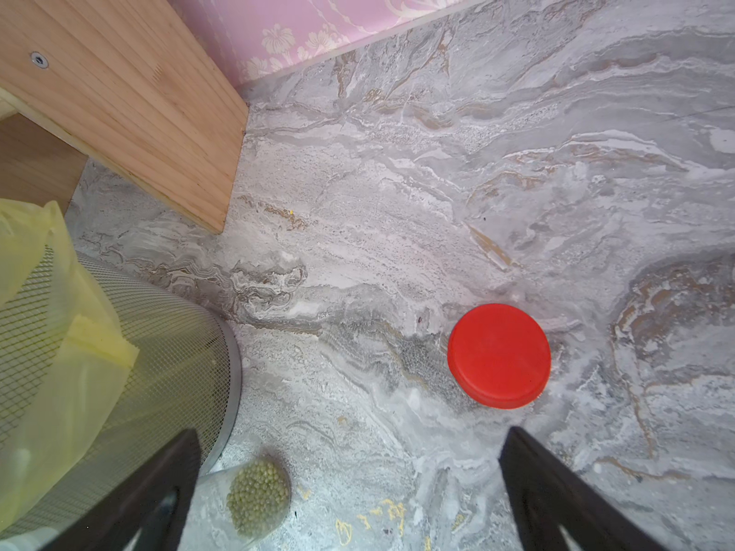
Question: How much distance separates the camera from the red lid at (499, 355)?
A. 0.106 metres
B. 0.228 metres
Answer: B.

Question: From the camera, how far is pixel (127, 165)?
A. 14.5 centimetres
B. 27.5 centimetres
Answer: B.

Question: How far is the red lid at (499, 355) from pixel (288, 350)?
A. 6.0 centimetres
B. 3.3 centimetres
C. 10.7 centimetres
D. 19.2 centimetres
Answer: D.

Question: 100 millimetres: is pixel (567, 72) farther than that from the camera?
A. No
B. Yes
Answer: B.

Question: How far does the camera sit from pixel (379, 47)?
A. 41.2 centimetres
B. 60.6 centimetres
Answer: A.

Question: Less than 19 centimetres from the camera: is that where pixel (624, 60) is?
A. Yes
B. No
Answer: B.

